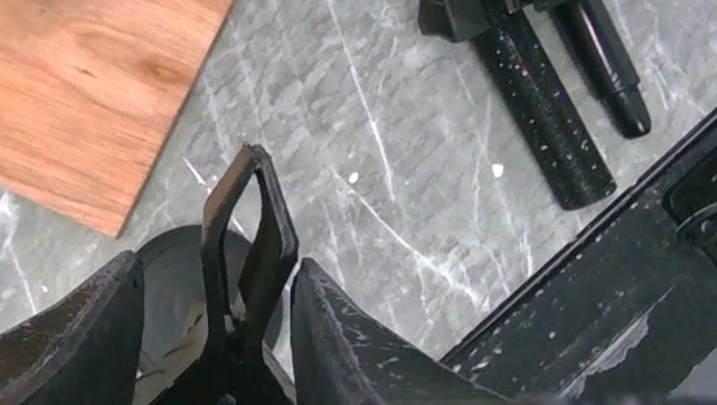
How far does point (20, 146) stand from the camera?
1.321ft

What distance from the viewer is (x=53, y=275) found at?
0.412 meters

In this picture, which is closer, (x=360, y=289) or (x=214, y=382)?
(x=214, y=382)

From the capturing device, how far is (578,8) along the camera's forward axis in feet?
1.655

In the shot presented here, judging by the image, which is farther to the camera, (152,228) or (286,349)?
(152,228)

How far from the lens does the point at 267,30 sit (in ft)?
1.544

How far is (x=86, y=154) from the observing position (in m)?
0.414

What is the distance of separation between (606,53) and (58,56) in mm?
381

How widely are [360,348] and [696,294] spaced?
0.498m

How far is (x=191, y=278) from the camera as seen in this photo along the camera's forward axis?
41.3 centimetres

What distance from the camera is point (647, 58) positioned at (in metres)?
0.550

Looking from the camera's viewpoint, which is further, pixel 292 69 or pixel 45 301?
pixel 292 69

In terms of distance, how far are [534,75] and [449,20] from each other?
0.082m

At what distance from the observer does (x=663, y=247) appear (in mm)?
530

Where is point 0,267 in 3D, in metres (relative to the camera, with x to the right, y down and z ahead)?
(-0.231, 0.043, 0.403)

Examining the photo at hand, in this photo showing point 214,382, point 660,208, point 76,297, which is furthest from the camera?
point 660,208

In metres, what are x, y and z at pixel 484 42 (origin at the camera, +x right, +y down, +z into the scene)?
(0.086, -0.113, 0.491)

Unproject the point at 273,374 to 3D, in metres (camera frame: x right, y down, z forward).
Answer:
(-0.018, 0.036, 0.140)

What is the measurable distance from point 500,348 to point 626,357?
9.1cm

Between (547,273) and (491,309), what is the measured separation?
0.180 feet

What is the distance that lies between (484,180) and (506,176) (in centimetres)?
1.7

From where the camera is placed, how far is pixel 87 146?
414 millimetres

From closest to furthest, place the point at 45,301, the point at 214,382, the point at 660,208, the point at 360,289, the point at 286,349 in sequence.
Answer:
the point at 214,382 < the point at 286,349 < the point at 45,301 < the point at 360,289 < the point at 660,208
